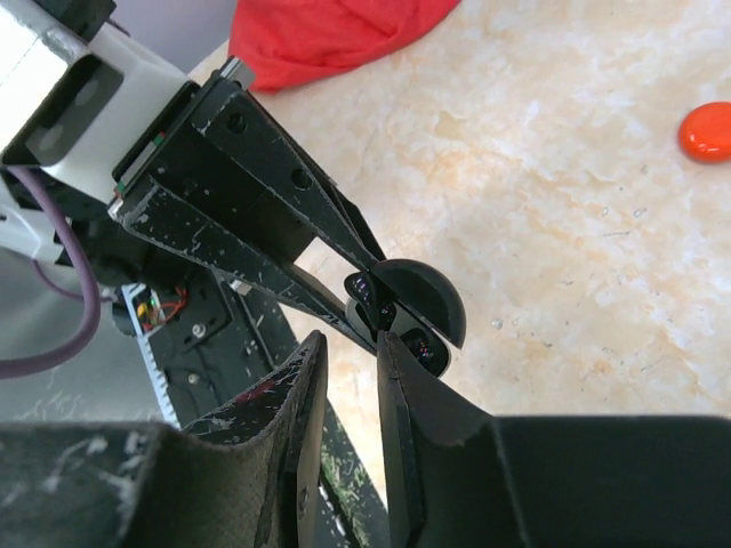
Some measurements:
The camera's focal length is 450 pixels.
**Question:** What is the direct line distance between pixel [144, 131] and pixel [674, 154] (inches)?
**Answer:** 15.5 in

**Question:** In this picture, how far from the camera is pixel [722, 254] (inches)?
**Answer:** 13.1 in

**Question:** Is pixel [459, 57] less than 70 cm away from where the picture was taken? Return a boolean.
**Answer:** true

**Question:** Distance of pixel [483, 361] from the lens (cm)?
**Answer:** 37.4 cm

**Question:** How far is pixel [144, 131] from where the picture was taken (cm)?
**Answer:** 16.6 cm

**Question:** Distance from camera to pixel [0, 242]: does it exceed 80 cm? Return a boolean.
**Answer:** false

